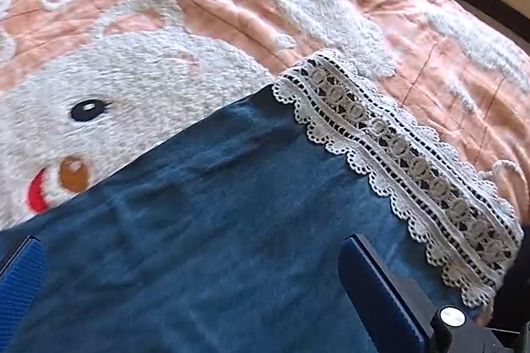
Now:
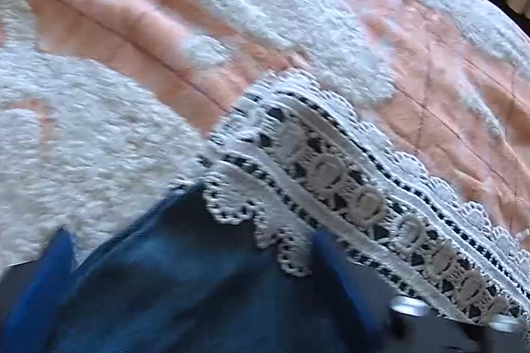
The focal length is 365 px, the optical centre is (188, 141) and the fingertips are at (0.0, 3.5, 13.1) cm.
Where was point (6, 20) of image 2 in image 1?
[164, 14]
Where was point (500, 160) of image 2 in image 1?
[471, 125]
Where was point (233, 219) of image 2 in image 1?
[284, 101]
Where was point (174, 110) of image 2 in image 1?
[263, 66]
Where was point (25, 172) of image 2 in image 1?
[178, 84]
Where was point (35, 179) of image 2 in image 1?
[184, 87]
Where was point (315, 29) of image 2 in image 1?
[351, 37]
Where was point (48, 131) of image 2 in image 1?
[193, 68]
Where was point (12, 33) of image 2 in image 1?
[168, 22]
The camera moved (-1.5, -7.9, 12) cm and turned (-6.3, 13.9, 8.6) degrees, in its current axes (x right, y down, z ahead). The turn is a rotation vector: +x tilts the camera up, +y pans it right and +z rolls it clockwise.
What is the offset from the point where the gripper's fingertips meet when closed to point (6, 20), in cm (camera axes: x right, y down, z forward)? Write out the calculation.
Same point in image 1: (164, 14)
Lens distortion: too large to triangulate
Depth by eye ≈ 19.7 cm
Right of the camera ≈ -11.2 cm
Down from the camera ≈ -7.4 cm
From the fingertips = (right, down, depth) - fingertips = (-11.2, -7.4, 19.7) - (0.0, 3.5, 13.1) = (-11.2, -10.9, 6.6) cm
Between the fingers? no
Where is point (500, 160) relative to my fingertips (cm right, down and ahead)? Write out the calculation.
Same point in image 1: (471, 125)
Lens distortion: too large to triangulate
Depth by eye ≈ 14.4 cm
Right of the camera ≈ 16.9 cm
Down from the camera ≈ 1.0 cm
From the fingertips = (right, down, depth) - fingertips = (16.9, 1.0, 14.4) - (0.0, 3.5, 13.1) = (16.9, -2.5, 1.3) cm
Between the fingers? no
